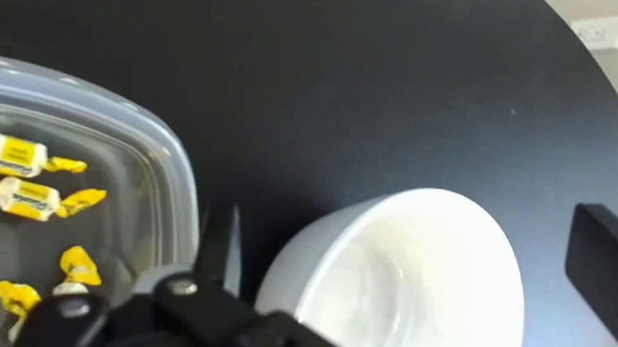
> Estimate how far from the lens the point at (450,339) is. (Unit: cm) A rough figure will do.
37 cm
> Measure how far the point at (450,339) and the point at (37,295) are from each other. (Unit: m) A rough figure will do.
0.23 m
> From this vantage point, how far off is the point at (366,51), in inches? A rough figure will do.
15 in
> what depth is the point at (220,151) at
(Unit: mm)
318 mm
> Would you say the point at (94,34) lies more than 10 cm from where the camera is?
yep
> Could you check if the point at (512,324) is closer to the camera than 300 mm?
nope
